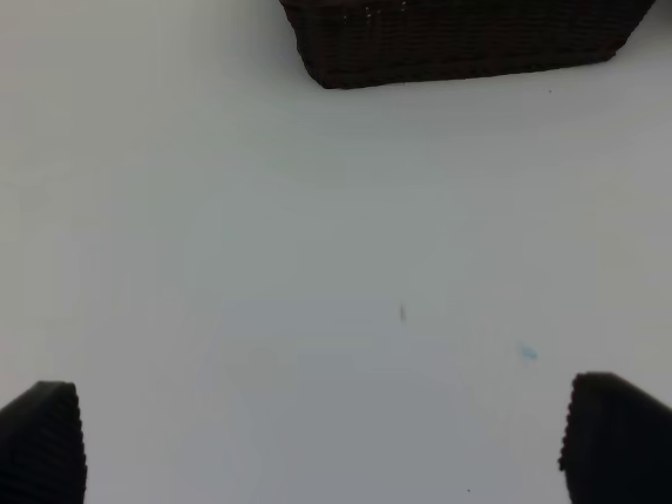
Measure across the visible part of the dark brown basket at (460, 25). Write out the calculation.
Real span ≈ 23.6 cm
Opposite edges: (286, 14), (643, 14)
Span in pixels = 643 - 286 = 357 px
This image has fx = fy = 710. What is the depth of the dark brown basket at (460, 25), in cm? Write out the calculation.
Depth = focal length · real span / span in pixels = 710 · 23.6 / 357 = 46.9 cm
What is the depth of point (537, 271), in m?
0.423
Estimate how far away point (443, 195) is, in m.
0.460
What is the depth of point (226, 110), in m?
0.511
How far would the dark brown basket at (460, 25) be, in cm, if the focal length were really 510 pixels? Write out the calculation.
Depth = focal length · real span / span in pixels = 510 · 23.6 / 357 = 33.7 cm
